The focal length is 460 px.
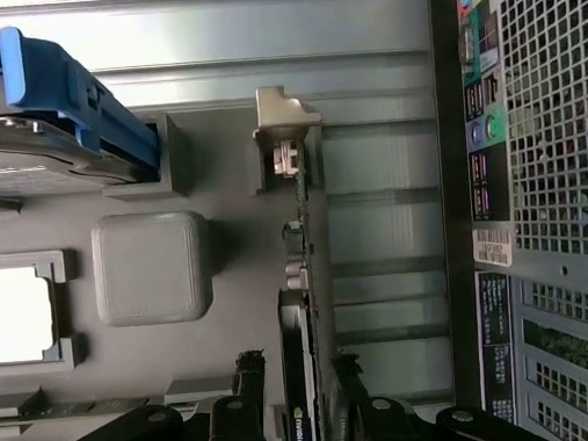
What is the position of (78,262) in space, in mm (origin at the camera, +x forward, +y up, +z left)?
(245, -23, 119)

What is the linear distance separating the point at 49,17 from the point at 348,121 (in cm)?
18.1

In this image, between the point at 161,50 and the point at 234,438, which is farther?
the point at 161,50

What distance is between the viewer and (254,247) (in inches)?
10.06

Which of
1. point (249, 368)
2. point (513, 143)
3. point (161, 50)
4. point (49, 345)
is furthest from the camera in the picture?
point (161, 50)

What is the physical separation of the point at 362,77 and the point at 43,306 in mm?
214

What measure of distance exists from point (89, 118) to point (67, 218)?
0.465ft

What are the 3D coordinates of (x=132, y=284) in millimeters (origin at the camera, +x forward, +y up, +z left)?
(113, -16, 41)

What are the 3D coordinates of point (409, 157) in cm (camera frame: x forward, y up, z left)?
(26.5, 3.6, -6.6)

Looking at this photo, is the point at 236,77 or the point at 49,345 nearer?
the point at 49,345

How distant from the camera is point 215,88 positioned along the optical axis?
0.260m

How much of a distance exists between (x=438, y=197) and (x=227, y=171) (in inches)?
4.76

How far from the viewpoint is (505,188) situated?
216 mm

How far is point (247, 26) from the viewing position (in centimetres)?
26.1

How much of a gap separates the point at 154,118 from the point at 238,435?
0.534ft

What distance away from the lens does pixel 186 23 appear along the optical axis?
260 mm

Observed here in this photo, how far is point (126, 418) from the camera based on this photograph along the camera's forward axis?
95 millimetres

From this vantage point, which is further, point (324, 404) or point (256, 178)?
point (256, 178)

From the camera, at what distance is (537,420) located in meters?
0.235

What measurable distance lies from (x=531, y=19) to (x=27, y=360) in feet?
0.940

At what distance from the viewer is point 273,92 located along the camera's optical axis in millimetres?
135

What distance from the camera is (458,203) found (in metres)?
0.251

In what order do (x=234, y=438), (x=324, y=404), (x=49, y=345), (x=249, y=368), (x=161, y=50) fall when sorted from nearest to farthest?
1. (x=234, y=438)
2. (x=249, y=368)
3. (x=324, y=404)
4. (x=49, y=345)
5. (x=161, y=50)
